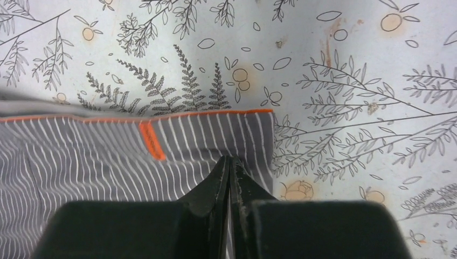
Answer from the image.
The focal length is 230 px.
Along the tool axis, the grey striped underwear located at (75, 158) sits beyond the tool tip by 0.021 m.
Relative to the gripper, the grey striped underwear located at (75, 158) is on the left.
